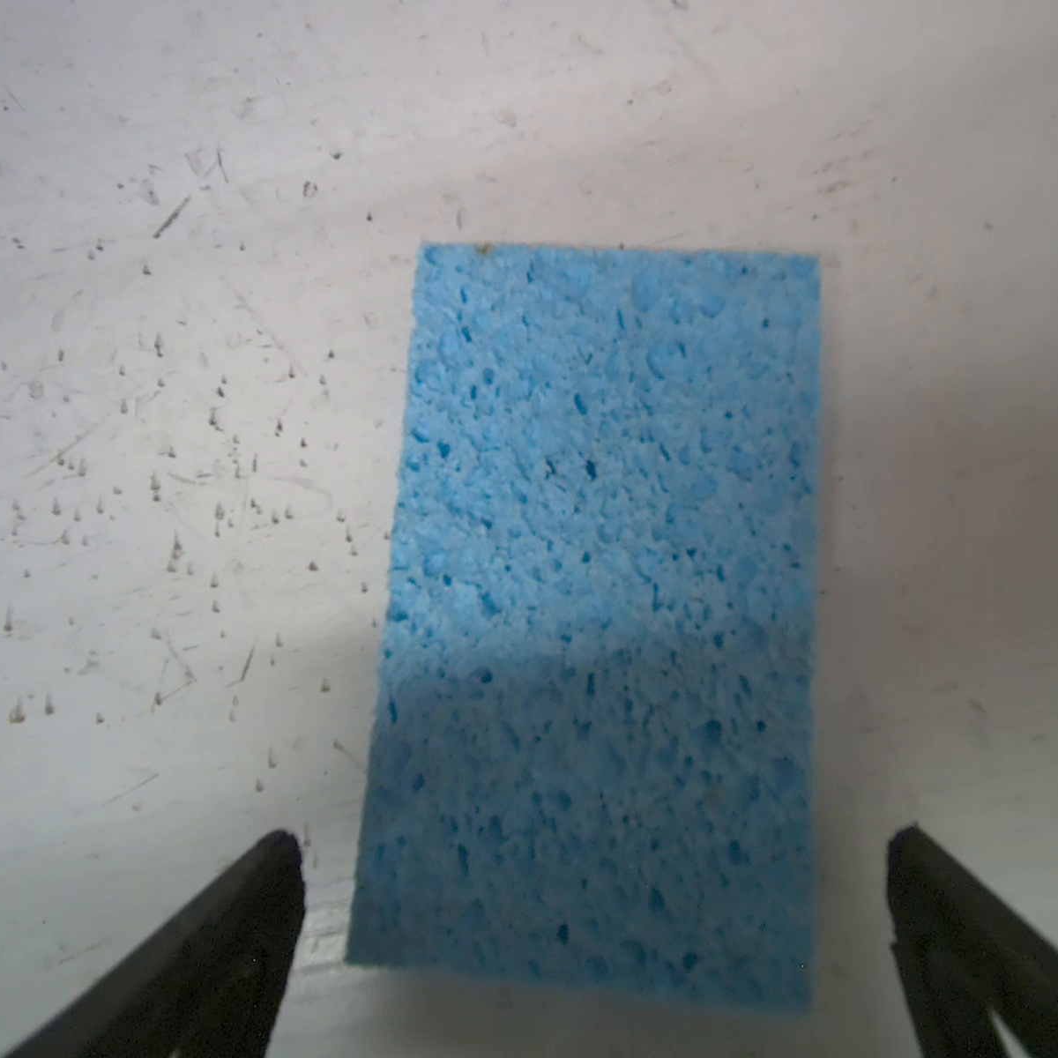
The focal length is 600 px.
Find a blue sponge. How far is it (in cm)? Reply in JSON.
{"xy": [584, 843], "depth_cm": 9.7}
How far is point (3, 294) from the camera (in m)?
0.133
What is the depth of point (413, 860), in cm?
9.9
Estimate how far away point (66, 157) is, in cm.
13.7
